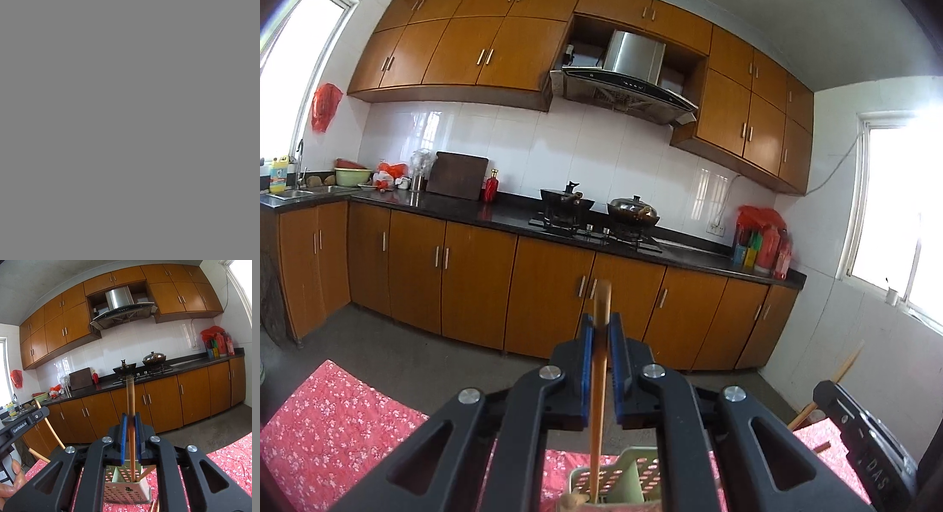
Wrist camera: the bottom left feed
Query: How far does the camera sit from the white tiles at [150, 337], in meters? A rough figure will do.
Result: Its depth is about 1.66 m.
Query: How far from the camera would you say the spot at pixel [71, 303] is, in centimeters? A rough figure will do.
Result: The spot at pixel [71, 303] sits about 131 cm away.
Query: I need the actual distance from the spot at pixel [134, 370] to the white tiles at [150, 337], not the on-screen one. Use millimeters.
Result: That's roughly 600 mm.
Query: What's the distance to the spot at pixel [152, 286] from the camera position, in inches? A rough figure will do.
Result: Roughly 46 in from the viewpoint.
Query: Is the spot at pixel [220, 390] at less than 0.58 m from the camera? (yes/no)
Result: no
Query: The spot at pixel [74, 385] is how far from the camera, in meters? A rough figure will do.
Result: It's roughly 1.85 m from the lens.
